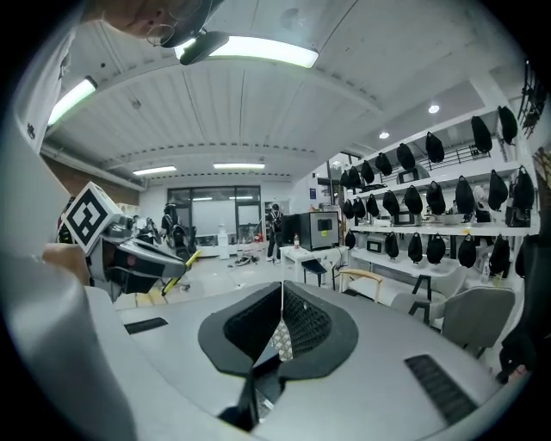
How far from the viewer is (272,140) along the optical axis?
8.322 ft

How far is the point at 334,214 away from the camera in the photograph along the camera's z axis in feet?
5.10

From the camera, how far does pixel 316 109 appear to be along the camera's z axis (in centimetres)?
164.1

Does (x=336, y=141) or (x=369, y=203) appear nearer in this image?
(x=369, y=203)

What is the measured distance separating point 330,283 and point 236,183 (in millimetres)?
4193

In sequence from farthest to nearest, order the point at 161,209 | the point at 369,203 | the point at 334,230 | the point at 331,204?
the point at 331,204
the point at 161,209
the point at 334,230
the point at 369,203

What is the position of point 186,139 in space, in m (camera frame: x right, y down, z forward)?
(-1.931, -1.633, 2.068)

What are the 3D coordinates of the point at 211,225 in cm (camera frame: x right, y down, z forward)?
(-247.6, 20.6, 431.3)

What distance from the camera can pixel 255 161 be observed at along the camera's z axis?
134.77 inches

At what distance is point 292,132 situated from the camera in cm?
224.7

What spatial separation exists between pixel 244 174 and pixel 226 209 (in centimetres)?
142.6

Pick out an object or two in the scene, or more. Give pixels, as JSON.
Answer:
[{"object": "knife", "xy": [192, 258]}]

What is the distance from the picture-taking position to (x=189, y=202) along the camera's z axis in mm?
4087

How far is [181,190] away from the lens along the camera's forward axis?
399.3 centimetres

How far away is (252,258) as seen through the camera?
11.943 feet

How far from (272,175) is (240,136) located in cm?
245.7

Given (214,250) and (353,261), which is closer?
(353,261)

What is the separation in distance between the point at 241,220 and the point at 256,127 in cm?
323.4
